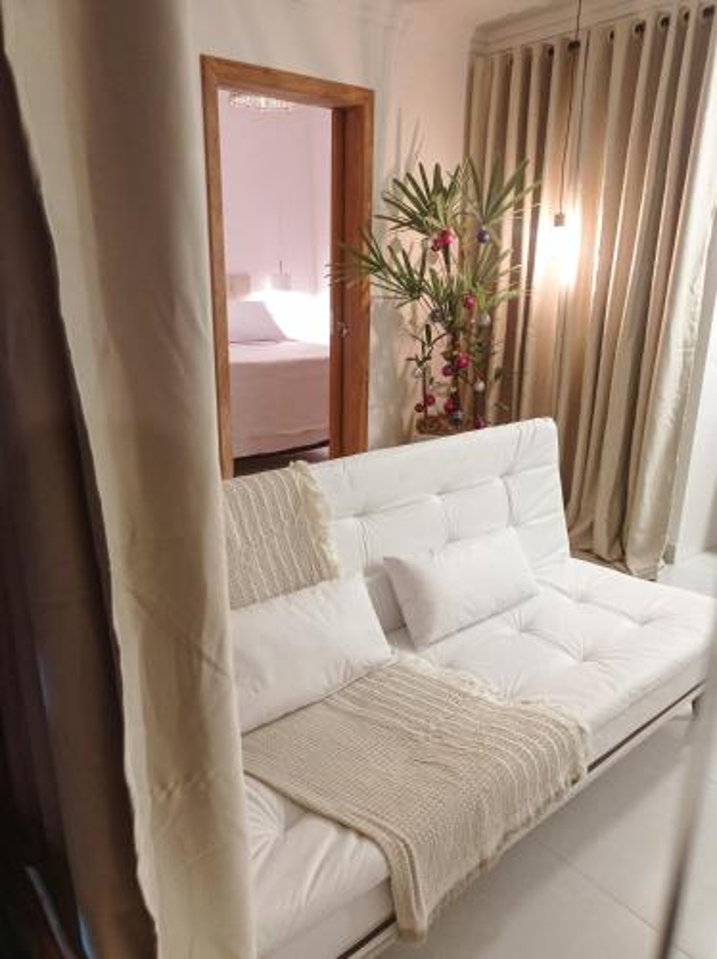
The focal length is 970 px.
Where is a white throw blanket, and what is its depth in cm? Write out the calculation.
Pixel: (424, 775)
Opposite edges: (244, 752), (566, 791)
Size in the image = sqrt((566 - 244)^2 + (791 - 752)^2) = 324 px
Real size: about 78.3 cm
Depth = focal length * real size / size in the image = 970 * 78.3 / 324 = 234.4 cm
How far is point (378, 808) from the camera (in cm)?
222.9
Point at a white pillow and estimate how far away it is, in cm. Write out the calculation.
Pixel: (303, 647)
Opposite edges: (238, 687), (372, 607)
Size in the image = sqrt((372 - 238)^2 + (687 - 607)^2) = 156 px
Real size: about 40.8 cm
Depth = focal length * real size / size in the image = 970 * 40.8 / 156 = 253.7 cm
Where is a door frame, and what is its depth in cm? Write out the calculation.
Pixel: (344, 236)
Opposite edges: (286, 71), (332, 455)
Size in the image = sqrt((332 - 286)^2 + (455 - 71)^2) = 387 px
Real size: about 172.7 cm
Depth = focal length * real size / size in the image = 970 * 172.7 / 387 = 432.9 cm
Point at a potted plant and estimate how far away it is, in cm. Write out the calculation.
Pixel: (445, 280)
Opposite edges: (438, 163), (449, 432)
Size in the image = sqrt((449 - 438)^2 + (432 - 163)^2) = 269 px
Real size: about 120.7 cm
Depth = focal length * real size / size in the image = 970 * 120.7 / 269 = 435.2 cm
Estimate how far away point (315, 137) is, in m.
6.27
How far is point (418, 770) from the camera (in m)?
2.32
